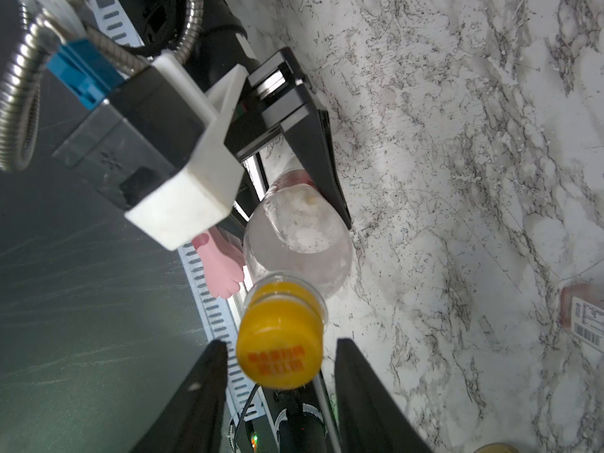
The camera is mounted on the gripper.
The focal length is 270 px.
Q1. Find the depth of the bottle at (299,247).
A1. Estimated at 141 millimeters.

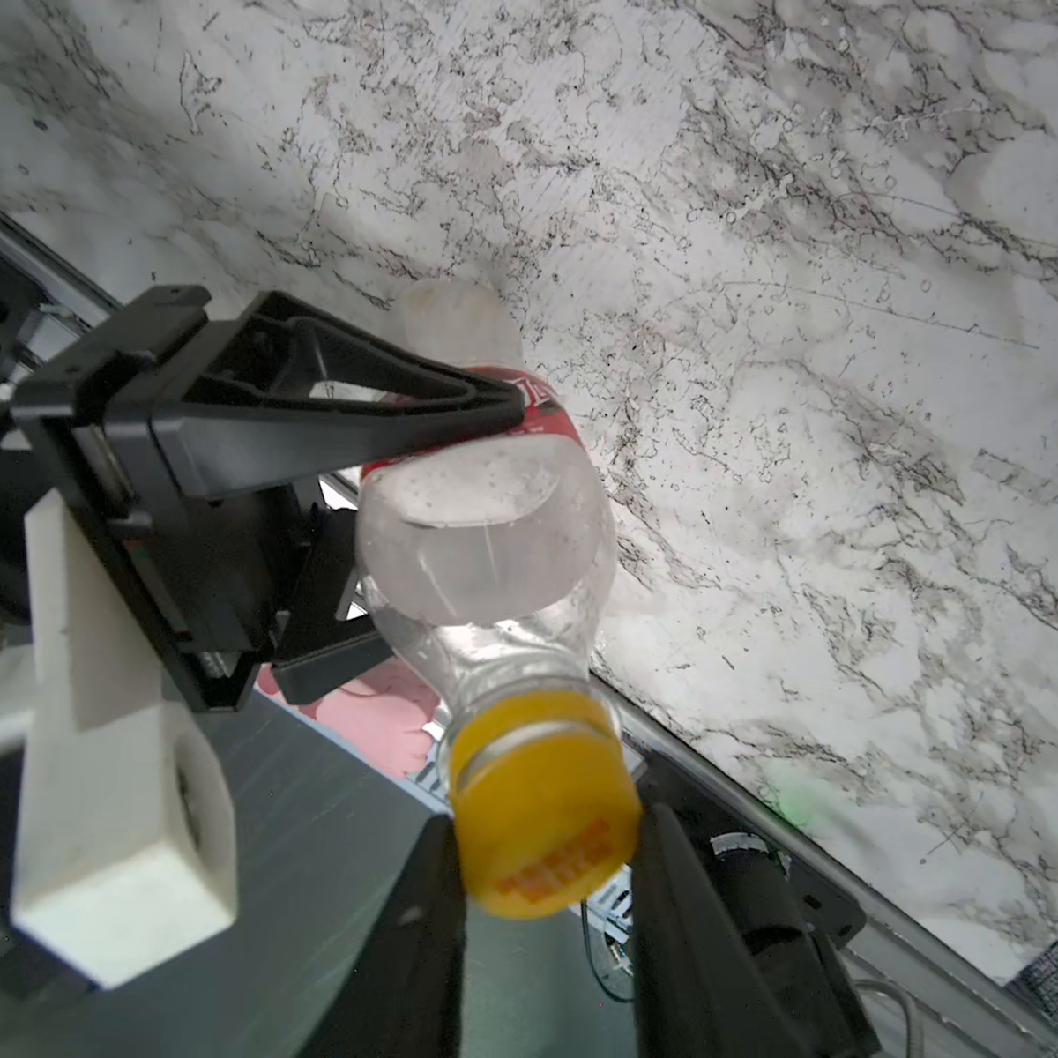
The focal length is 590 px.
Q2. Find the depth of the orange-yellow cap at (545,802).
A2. Estimated at 80 millimeters.

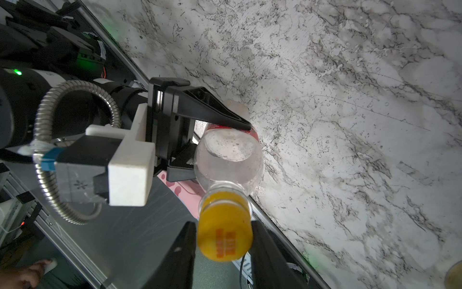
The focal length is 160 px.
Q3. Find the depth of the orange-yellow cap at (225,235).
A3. Estimated at 77 millimeters.

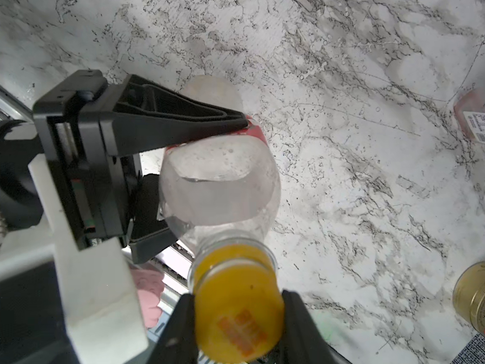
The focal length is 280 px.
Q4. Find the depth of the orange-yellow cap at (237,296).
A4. Estimated at 81 millimeters.

